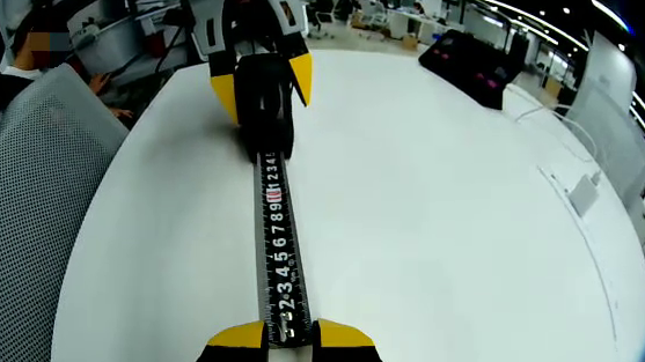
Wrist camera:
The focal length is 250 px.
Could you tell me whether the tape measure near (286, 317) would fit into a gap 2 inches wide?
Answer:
yes
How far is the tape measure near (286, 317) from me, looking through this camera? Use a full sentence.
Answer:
Measured from the camera, the tape measure near (286, 317) is 118 millimetres away.
